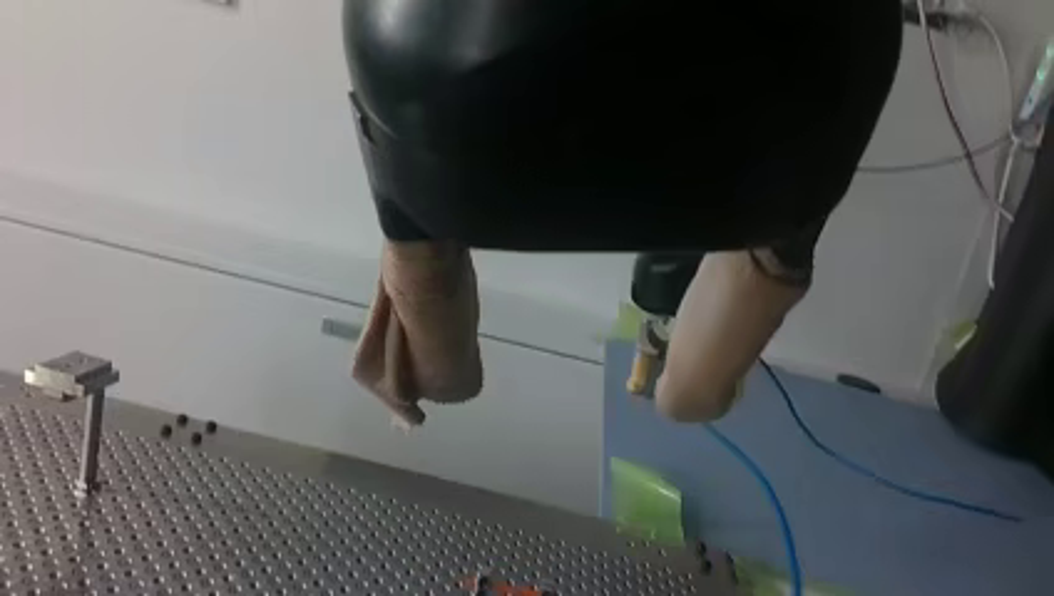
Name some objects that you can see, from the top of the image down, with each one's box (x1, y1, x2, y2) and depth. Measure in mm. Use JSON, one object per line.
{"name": "green tape", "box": [609, 303, 644, 343], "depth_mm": 1244}
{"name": "green tape", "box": [950, 320, 977, 353], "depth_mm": 1354}
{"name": "green tape", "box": [609, 457, 684, 546], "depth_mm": 786}

